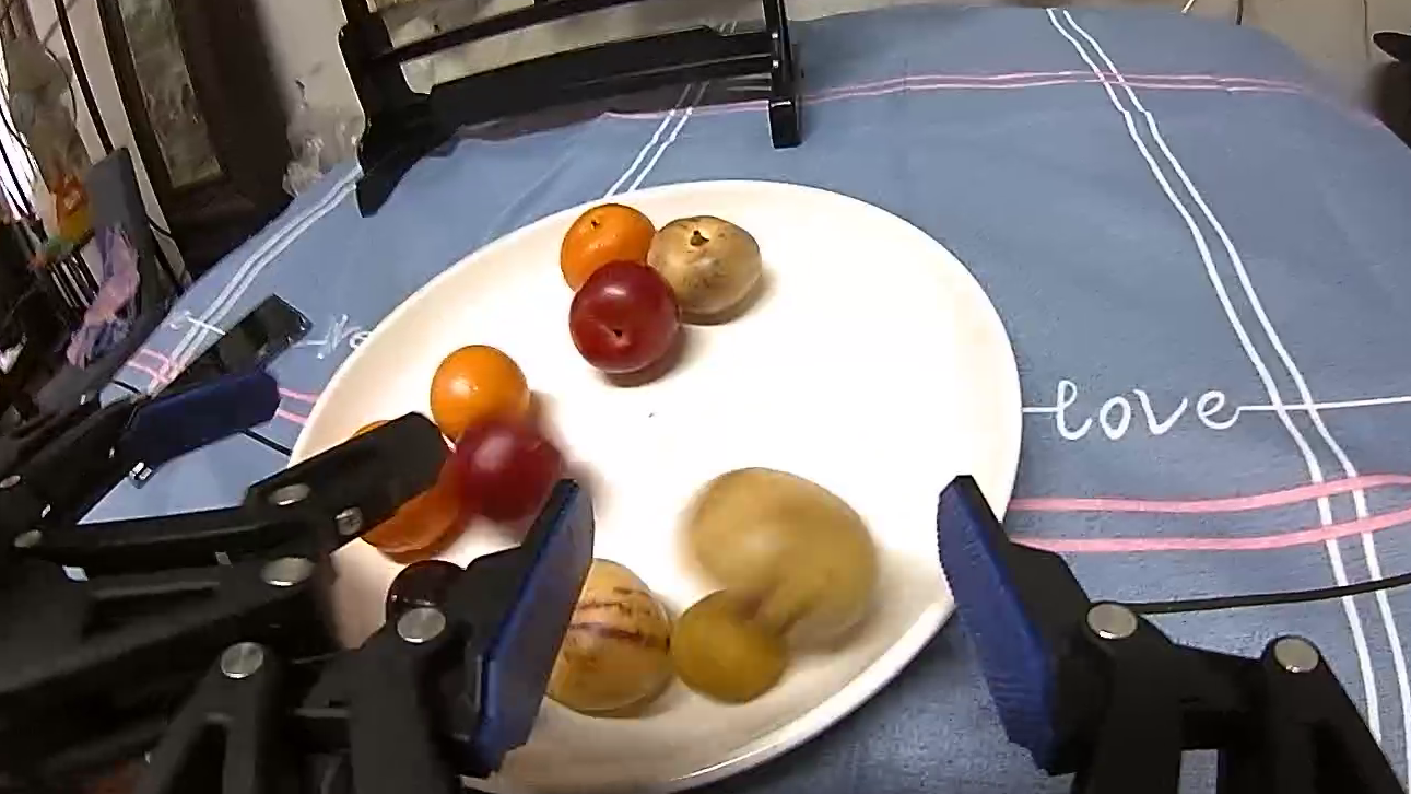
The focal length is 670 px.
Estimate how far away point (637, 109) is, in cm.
49.7
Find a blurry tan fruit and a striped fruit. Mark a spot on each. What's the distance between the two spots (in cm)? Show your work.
Blurry tan fruit: at (786, 555), depth ≈ 13.8 cm
Striped fruit: at (606, 637), depth ≈ 13.6 cm
Difference across the image ≈ 4.6 cm
Depth difference = 13.8 - 13.6 = 0.2 cm
Straight-line distance = √(difference across the image² + depth difference²) = √(4.6² + 0.2²) = 4.6 cm
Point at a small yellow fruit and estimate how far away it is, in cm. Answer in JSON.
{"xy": [728, 645], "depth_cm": 14.0}
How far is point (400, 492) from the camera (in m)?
0.127
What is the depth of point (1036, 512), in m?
0.180
